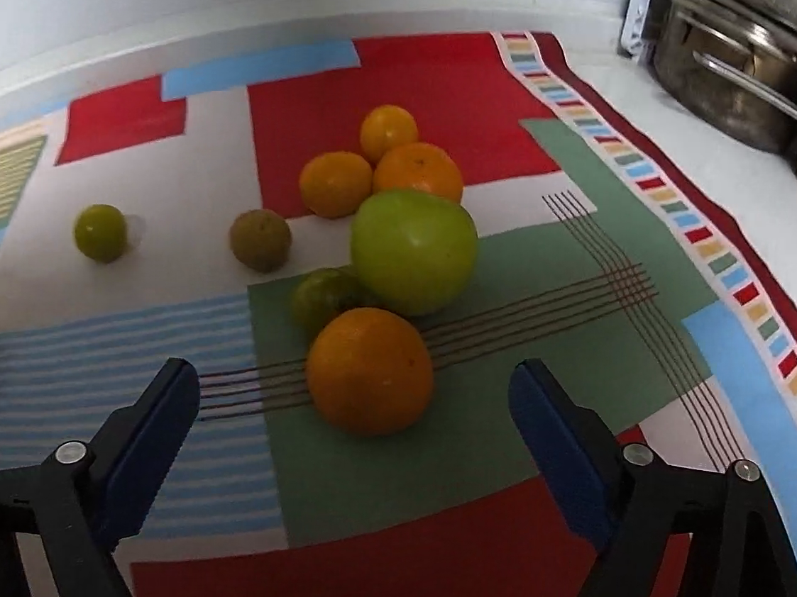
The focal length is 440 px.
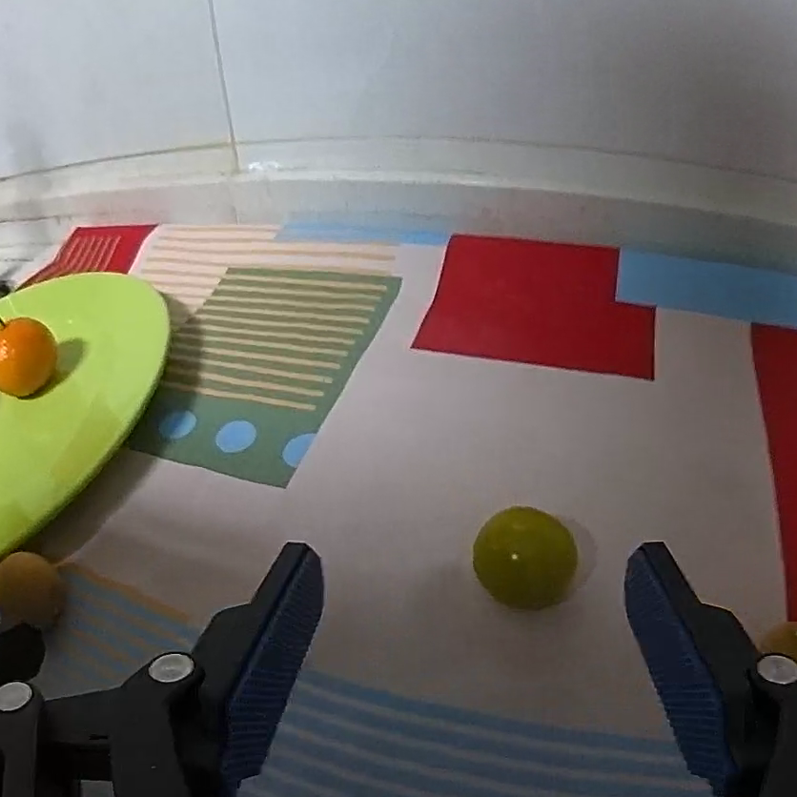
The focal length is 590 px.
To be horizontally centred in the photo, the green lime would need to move left.
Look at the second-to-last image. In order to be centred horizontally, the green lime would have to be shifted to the right.
